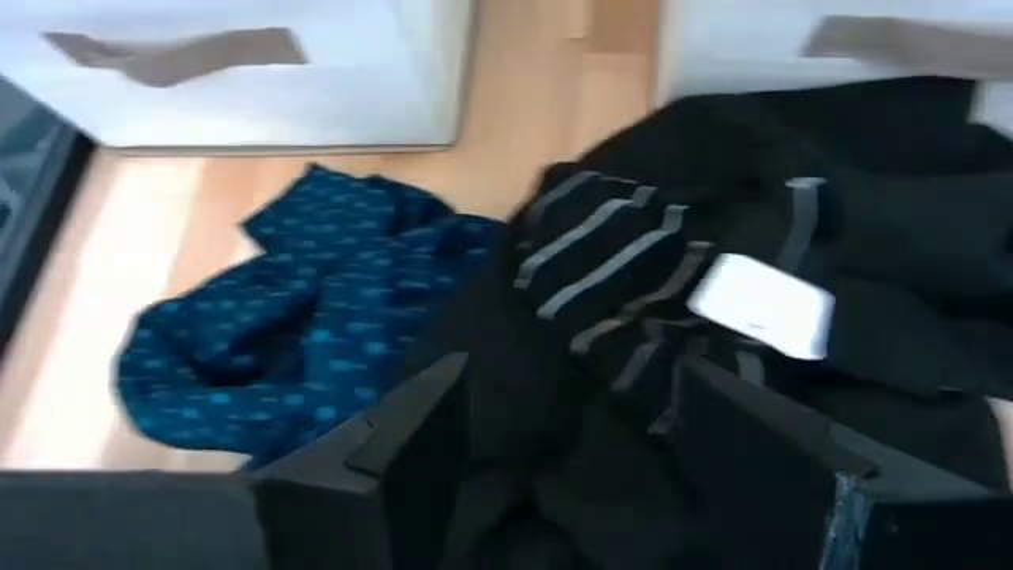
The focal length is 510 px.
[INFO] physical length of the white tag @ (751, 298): 4.4cm
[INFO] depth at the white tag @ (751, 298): 17.4cm
